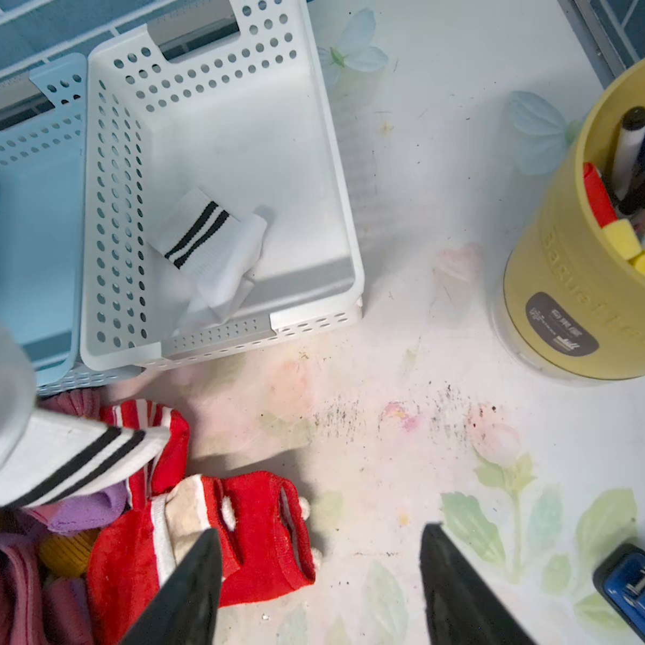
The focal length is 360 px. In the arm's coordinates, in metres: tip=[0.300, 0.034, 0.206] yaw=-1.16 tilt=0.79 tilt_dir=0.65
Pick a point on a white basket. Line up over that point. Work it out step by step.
White basket: pixel (105, 222)
Where the gripper would land: (373, 482)
Offset right in the image: about -0.215 m
Offset up in the image: about 0.197 m
Image right, in the arm's axes = (cos(yaw), sin(yaw)) = (cos(-1.16), sin(-1.16)) = (0.399, -0.917)
Image up, in the arm's axes = (-sin(yaw), cos(yaw)) = (0.917, 0.399)
Move = offset right * image right + offset up * image up = -0.215 * (0.399, -0.917) + 0.197 * (0.917, 0.399) = (0.095, 0.276) m
Goal = tip + move = (0.300, 0.034) + (0.095, 0.276) = (0.395, 0.310) m
Length of the move = sqrt(0.095^2 + 0.276^2) = 0.292 m
Lined up already (within 0.02 m)? 0.292 >= 0.02, so no
